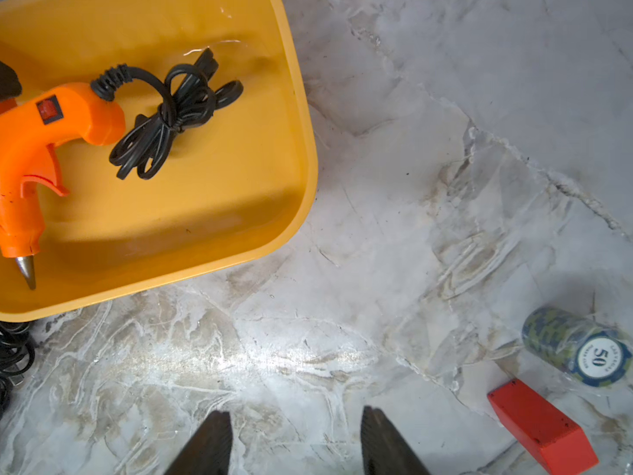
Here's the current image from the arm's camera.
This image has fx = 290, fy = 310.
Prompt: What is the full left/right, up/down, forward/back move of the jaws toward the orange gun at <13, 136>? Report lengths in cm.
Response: 17.2 left; 7.1 up; 12.2 forward

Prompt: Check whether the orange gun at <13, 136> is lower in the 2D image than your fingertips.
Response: no

